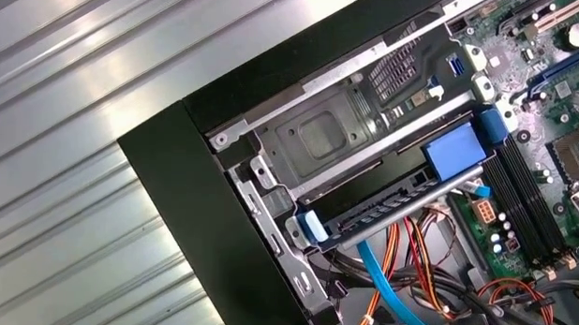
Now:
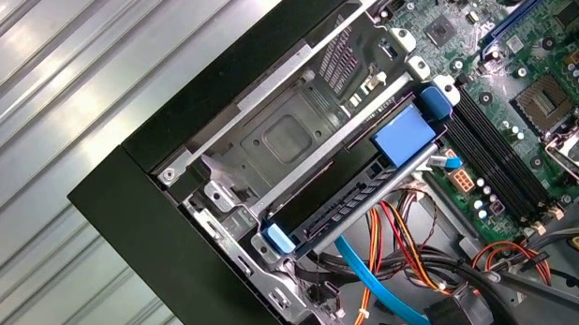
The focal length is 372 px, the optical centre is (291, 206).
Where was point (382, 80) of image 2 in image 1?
[438, 95]
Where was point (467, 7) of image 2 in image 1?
[524, 44]
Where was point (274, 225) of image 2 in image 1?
[311, 211]
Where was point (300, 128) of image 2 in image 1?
[336, 127]
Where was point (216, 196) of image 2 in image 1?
[261, 171]
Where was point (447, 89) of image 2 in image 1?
[506, 115]
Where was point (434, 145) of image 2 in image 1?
[480, 167]
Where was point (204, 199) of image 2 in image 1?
[249, 171]
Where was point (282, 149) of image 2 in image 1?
[314, 144]
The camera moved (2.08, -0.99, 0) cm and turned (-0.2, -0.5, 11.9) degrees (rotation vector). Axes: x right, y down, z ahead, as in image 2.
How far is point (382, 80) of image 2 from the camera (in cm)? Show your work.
In image 1: (438, 95)
Lens distortion: small
Corrected for the turn = (438, 95) rotated by (0.2, 0.5, -11.9) degrees = (416, 65)
Disparity in x = 416 − 382 = 34 px
Pixels from centre = 416 − 291 = 125 px
Depth = (focal length × move right − pixels from centre × move ahead) ÷ disparity = (372 × 2.08 − 125 × 0) ÷ 34 = (773.76 − 0) ÷ 34 = 773.76 ÷ 34 = 22.8 cm
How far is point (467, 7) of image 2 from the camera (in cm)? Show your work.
In image 1: (524, 44)
Lens distortion: small
Corrected for the turn = (524, 44) rotated by (0.2, 0.5, -11.9) degrees = (490, -4)
Disparity in x = 490 − 467 = 23 px
Pixels from centre = 490 − 291 = 199 px
Depth = (focal length × move right − pixels from centre × move ahead) ÷ disparity = (372 × 2.08 − 199 × 0) ÷ 23 = (773.76 − 0) ÷ 23 = 773.76 ÷ 23 = 33.6 cm
